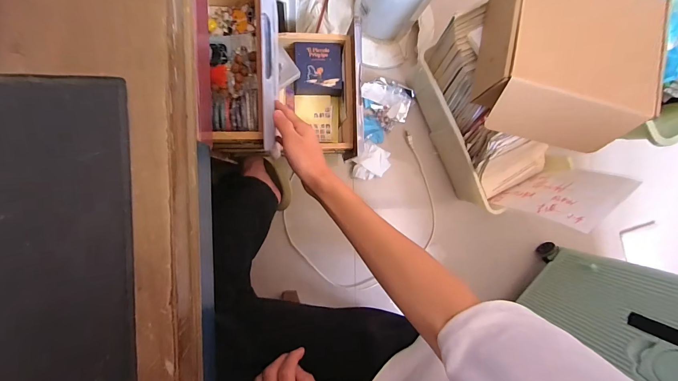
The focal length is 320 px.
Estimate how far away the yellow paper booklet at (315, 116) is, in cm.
74.6
